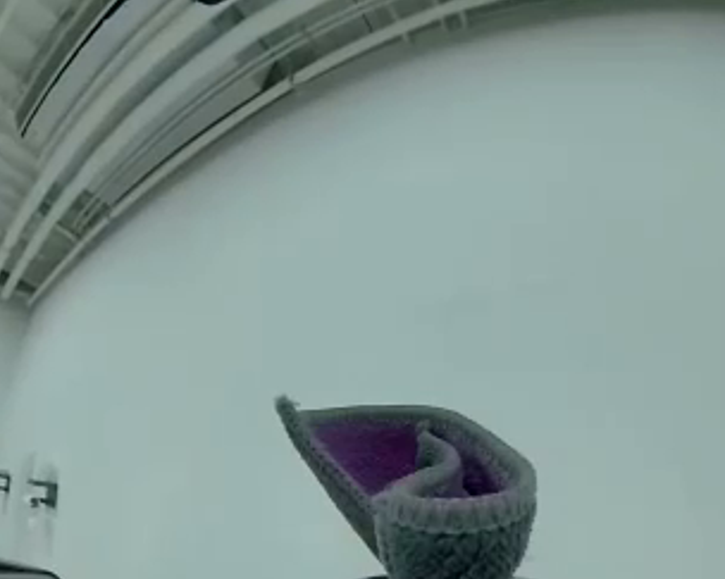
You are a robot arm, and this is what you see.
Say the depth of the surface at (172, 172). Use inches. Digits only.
67.1
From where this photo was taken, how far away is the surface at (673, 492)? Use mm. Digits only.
268
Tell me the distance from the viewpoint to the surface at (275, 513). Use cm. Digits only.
55.4
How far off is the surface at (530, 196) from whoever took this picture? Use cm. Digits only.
63.0
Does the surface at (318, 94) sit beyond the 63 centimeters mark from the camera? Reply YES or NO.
YES
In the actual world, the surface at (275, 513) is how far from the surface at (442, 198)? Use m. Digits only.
0.678
